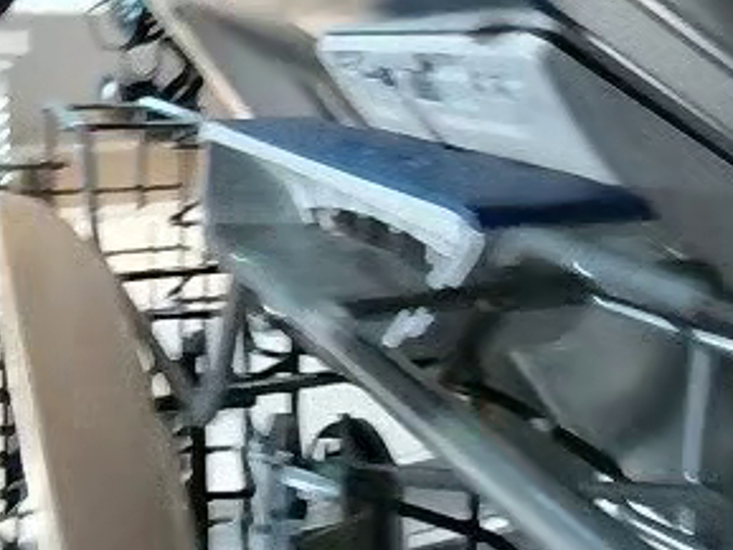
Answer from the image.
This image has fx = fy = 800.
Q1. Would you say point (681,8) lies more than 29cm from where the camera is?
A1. No.

